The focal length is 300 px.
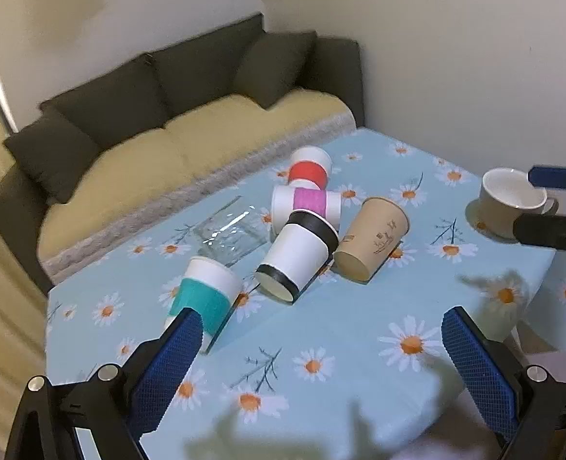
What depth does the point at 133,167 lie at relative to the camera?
0.877 metres

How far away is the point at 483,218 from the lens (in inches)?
13.87

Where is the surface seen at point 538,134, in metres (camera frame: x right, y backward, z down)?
(0.614, -0.504, -0.240)

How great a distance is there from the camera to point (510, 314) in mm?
258

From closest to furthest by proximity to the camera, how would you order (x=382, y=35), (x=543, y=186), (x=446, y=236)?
1. (x=543, y=186)
2. (x=446, y=236)
3. (x=382, y=35)

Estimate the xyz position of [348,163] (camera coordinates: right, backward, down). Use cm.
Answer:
(12.7, -56.6, -13.1)

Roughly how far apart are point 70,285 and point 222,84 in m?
1.047

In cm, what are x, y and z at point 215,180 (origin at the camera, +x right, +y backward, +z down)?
(-20.4, -87.2, -14.7)

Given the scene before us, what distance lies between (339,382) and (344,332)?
0.059 m

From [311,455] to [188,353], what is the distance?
202 millimetres

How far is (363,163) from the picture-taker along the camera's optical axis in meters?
0.556

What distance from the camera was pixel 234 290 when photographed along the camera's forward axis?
0.336 meters

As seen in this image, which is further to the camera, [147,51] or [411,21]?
[147,51]

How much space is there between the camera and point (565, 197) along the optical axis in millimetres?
488

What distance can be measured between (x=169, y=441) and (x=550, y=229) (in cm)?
36.7

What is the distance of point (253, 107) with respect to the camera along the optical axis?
100.6cm

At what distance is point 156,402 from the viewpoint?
7.5cm

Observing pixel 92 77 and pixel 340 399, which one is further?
pixel 92 77

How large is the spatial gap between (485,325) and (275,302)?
248 millimetres

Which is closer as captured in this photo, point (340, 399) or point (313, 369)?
point (340, 399)

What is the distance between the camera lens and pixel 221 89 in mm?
1203

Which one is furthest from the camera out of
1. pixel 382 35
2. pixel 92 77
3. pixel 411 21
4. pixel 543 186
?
pixel 92 77

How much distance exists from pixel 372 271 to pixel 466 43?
2.243ft
